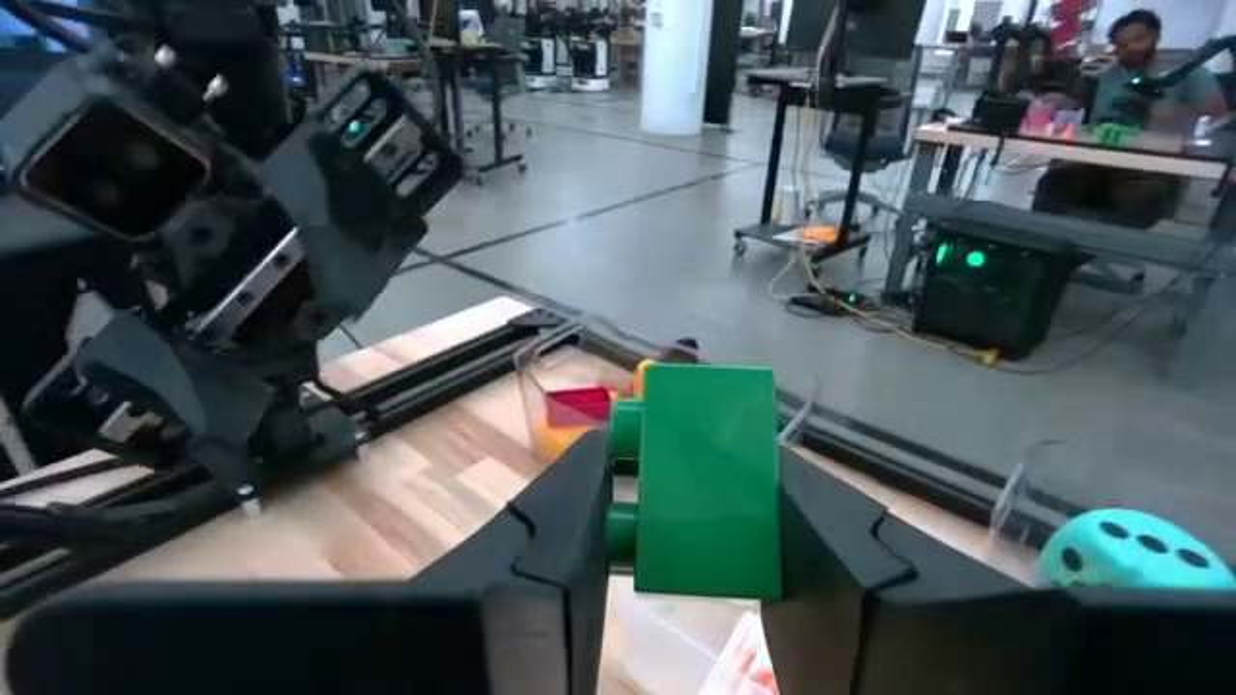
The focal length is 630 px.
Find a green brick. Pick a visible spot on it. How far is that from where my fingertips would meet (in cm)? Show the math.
Where the fingertips would meet: at (678, 457), depth ≈ 10.9 cm
Green brick: at (705, 479), depth ≈ 8.7 cm
Ahead = object depth - fingertip depth = 8.7 - 10.9 = -2.2 cm
Right of the fingertips ≈ 0.2 cm
Down from the fingertips ≈ -0.1 cm
Total distance = sqrt(ahead^2 + right^2 + down^2) = sqrt((-2.2)^2 + 0.2^2 + (-0.1)^2) = 2.2 cm
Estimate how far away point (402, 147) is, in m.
0.251
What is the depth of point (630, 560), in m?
0.086
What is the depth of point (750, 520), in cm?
8.4
